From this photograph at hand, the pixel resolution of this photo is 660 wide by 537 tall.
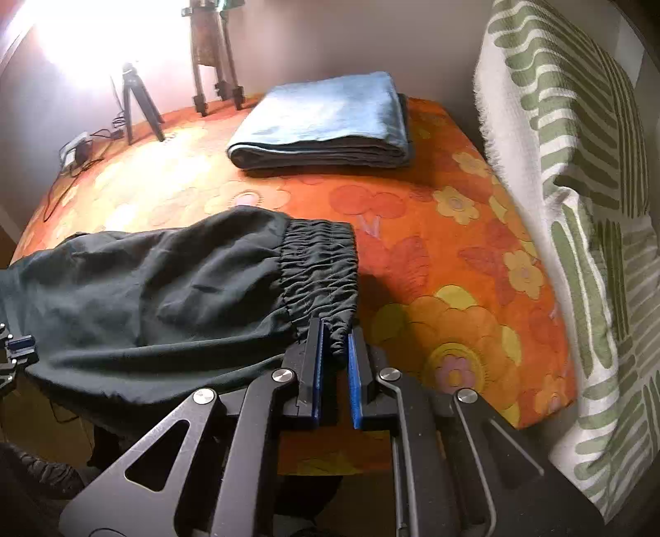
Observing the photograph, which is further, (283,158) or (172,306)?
(283,158)

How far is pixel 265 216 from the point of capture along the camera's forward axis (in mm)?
195

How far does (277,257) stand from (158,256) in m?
0.098

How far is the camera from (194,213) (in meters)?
0.280

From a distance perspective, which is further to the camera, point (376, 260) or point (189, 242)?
point (376, 260)

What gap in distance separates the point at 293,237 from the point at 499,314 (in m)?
0.209

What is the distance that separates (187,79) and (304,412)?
2.106ft

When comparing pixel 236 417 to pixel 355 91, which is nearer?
pixel 236 417

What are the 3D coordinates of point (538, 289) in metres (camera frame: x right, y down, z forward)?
(0.241, 0.028, 0.232)

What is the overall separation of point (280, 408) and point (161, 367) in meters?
0.116

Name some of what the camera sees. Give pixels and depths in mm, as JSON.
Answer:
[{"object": "folded blue cloth", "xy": [326, 120], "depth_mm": 312}, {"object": "orange flowered worktop", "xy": [454, 231], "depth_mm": 266}, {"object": "elastic waistband", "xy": [320, 269], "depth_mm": 157}]

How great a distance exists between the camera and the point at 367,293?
224 millimetres

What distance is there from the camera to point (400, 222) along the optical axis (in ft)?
0.880

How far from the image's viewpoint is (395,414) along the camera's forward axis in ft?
0.214

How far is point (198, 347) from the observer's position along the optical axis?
134mm

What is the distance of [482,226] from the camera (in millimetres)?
273

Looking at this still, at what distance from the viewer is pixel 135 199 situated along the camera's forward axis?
29.5 centimetres

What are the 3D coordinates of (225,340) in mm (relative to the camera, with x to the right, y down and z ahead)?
(-65, 44, 139)
